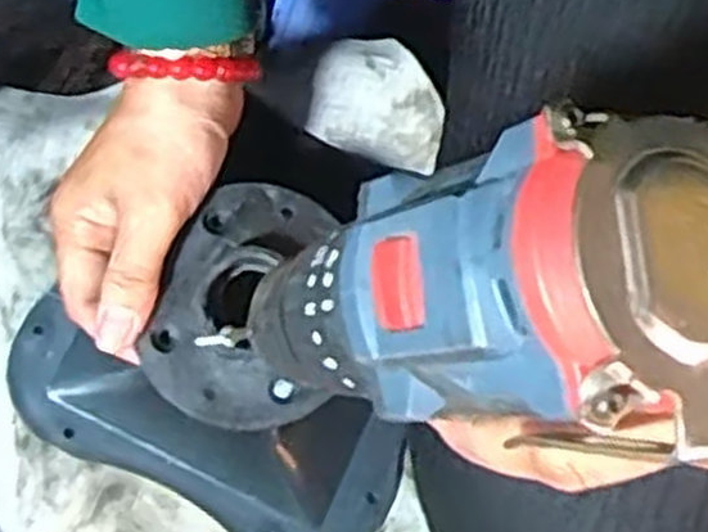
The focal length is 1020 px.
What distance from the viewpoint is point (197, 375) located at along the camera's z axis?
41.3 centimetres

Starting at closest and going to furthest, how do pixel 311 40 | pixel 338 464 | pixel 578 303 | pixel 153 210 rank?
1. pixel 578 303
2. pixel 153 210
3. pixel 338 464
4. pixel 311 40

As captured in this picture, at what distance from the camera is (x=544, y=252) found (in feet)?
0.598

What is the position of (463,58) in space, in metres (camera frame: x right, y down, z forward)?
(0.049, -0.094, 0.456)

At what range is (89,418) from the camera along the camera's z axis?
18.49 inches

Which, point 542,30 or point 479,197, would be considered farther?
point 542,30

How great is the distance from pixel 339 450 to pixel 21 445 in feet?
0.482

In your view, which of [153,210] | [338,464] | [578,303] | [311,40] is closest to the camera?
[578,303]

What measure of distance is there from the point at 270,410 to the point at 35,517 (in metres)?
0.137

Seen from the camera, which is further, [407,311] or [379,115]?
[379,115]

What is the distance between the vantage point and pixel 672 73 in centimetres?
39.0

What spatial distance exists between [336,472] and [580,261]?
31.8cm

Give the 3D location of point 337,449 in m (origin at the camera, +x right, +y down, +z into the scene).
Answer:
(-0.008, 0.082, 0.480)

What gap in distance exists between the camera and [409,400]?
23.1 centimetres

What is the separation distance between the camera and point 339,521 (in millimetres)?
479

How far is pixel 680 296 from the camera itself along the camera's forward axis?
0.611ft

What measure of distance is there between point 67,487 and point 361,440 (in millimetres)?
137

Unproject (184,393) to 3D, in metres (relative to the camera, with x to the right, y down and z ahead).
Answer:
(-0.068, 0.050, 0.413)

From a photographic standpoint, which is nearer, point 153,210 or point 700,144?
point 700,144

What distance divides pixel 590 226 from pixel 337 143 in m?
0.333

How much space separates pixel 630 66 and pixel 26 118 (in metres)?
0.292

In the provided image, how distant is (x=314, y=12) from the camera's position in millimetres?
611

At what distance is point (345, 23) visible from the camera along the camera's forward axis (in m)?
0.618
